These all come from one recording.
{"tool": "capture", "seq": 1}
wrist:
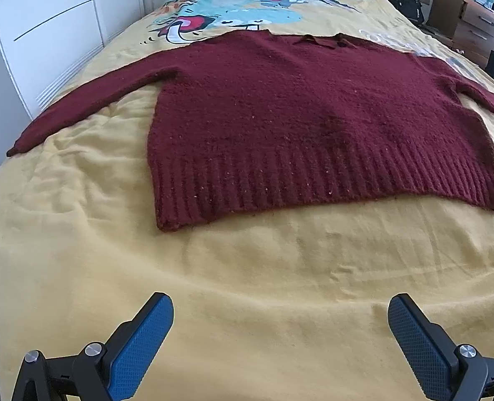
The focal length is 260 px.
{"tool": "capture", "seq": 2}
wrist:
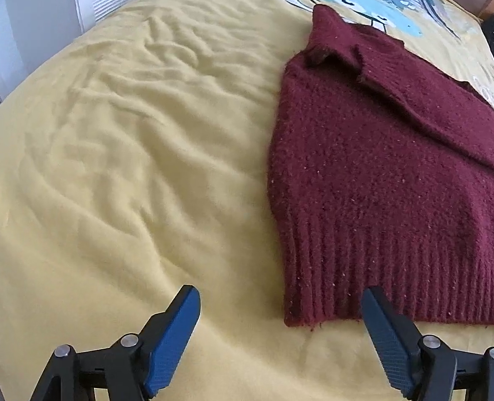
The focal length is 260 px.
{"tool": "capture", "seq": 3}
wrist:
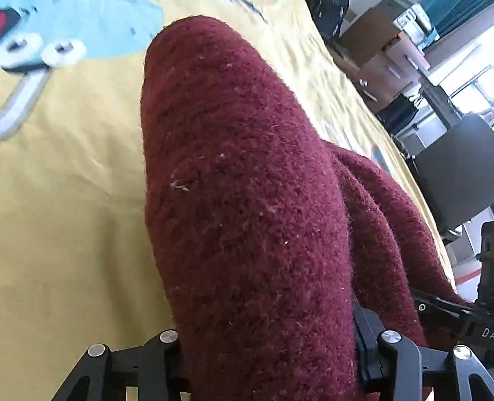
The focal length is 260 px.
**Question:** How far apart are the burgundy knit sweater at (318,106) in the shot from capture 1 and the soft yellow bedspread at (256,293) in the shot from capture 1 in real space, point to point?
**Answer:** The distance is about 18.9 cm.

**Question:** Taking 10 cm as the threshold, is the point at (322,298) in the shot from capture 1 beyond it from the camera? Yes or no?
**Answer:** Yes

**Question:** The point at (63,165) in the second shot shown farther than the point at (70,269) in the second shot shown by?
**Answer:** Around 4.1 cm, I think.

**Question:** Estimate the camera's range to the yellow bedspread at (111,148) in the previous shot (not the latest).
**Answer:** Roughly 21.4 cm from the viewpoint.

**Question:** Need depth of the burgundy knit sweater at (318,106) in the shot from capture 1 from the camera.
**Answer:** It's 23.9 cm away.

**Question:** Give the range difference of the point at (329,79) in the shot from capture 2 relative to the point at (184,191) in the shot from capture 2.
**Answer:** The gap is 5.6 cm.

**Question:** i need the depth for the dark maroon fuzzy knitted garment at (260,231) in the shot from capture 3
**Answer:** 5.8 cm from the camera.

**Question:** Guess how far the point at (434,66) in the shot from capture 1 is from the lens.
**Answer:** I'd say 33.4 cm.

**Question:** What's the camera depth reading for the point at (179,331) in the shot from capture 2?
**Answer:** It's 8.5 cm away.

